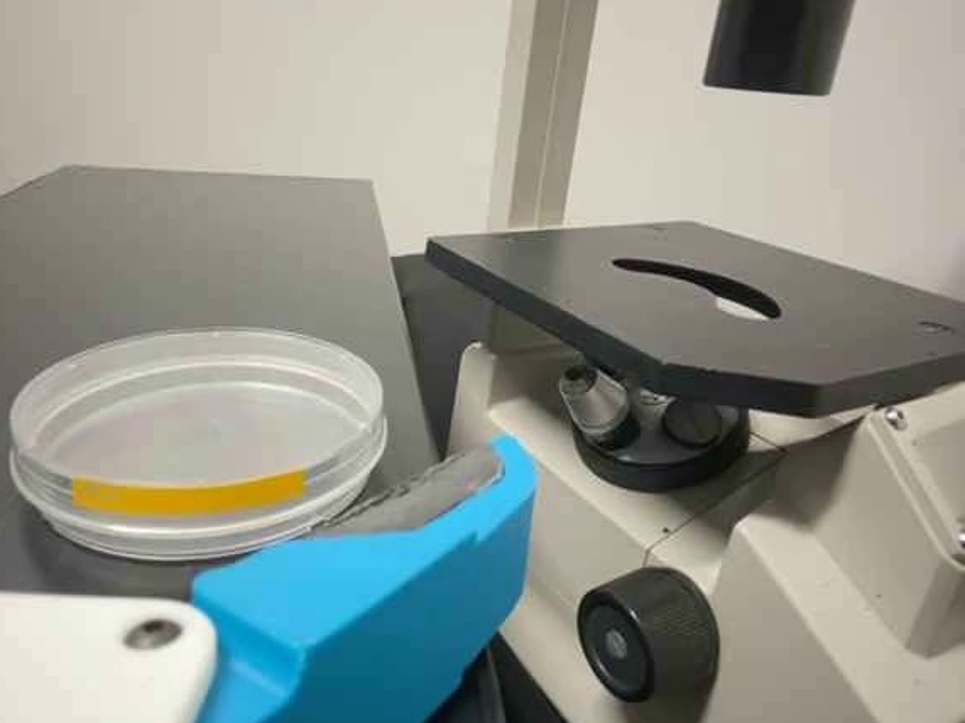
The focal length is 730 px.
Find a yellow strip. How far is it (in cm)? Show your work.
Location: (190, 494)
Opposite edges: (73, 498), (303, 491)
Apparent size = sqrt((303 - 73)**2 + (498 - 491)**2) = 230 px
True size ~ 4.6 cm
Depth = focal length * true size / apparent size = 730 * 4.6 / 230 = 14.6 cm
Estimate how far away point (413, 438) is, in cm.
21.4
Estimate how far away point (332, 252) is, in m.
0.388
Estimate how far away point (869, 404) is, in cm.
22.7
